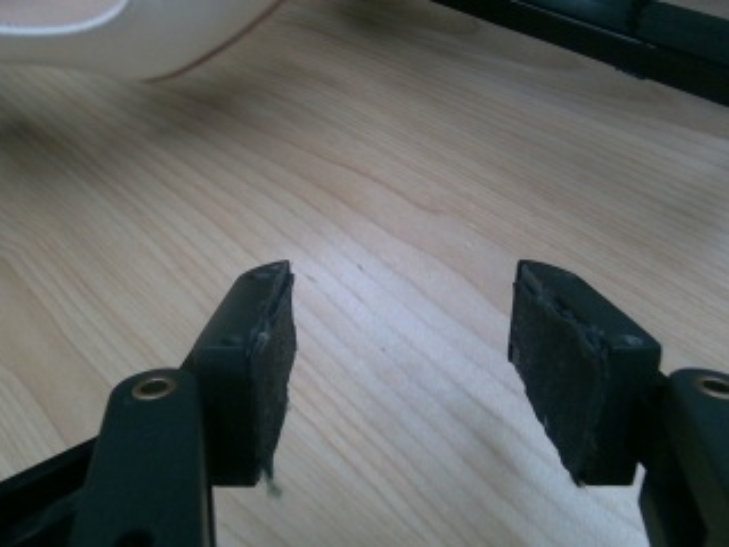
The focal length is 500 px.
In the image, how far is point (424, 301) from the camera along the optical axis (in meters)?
0.16

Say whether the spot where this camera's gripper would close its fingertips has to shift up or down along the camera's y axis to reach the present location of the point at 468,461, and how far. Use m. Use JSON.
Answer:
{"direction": "down", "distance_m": 0.045}

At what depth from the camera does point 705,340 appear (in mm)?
143

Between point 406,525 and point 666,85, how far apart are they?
7.38 inches

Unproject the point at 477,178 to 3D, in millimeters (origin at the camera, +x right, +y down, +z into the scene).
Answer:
(42, -35, 184)

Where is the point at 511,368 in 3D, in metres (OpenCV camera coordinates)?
(0.044, 0.028, 0.148)

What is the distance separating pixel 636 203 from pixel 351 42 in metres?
0.15

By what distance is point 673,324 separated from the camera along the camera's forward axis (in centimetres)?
14.7

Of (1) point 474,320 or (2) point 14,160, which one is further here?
(2) point 14,160

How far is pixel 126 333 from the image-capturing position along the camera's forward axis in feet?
0.56

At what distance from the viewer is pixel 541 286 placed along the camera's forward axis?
0.289 ft

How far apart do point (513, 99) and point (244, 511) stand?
178mm

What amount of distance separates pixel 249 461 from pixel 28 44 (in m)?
0.18

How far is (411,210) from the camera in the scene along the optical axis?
181 millimetres

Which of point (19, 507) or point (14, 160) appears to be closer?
point (19, 507)

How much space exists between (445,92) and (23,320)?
0.614 ft

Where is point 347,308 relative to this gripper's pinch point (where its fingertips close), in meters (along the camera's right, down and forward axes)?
(-0.014, 0.005, 0.052)

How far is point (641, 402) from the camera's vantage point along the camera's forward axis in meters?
0.07

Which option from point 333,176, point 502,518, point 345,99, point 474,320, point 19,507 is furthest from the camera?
point 345,99

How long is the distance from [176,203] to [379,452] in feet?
0.41

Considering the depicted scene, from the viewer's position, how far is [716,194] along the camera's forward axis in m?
0.17

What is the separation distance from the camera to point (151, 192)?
20.4cm

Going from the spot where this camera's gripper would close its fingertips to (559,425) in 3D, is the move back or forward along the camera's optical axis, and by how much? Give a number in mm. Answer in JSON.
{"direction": "back", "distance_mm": 30}

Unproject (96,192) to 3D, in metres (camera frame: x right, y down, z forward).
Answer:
(-0.113, -0.034, 0.208)

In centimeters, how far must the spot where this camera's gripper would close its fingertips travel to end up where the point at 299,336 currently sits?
6.0

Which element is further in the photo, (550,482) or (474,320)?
(474,320)

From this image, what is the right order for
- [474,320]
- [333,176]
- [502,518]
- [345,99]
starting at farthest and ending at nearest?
[345,99]
[333,176]
[474,320]
[502,518]
